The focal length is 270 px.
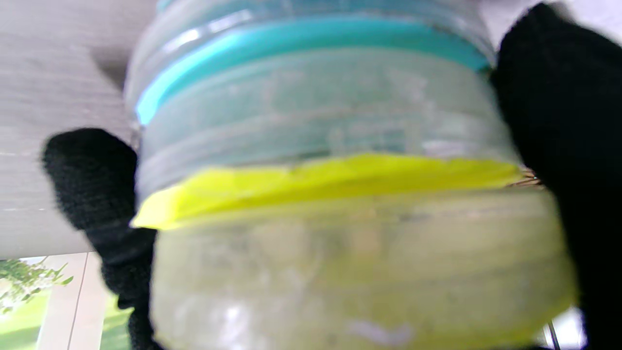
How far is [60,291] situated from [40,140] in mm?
557

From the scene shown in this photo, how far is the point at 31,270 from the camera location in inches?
18.08

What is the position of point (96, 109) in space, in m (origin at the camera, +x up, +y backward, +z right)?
(0.018, -0.077, -0.064)

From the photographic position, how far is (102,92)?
7.0 cm

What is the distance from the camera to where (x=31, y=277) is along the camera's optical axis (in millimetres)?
454

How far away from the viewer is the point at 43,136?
87 mm

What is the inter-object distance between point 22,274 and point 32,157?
1.862 feet

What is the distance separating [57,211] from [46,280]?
43.7 centimetres

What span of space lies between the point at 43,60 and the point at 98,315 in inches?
22.84

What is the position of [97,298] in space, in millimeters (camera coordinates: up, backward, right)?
(-225, -467, -391)

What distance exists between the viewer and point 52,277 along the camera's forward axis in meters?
0.464

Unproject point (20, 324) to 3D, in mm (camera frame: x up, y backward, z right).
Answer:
(-249, -423, -485)

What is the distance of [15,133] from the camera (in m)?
0.083

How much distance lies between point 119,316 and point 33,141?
20.54 inches

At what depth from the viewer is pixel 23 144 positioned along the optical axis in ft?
0.294

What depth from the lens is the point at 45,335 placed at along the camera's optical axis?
1.395 ft

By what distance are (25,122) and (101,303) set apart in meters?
0.547

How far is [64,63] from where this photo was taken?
59 mm
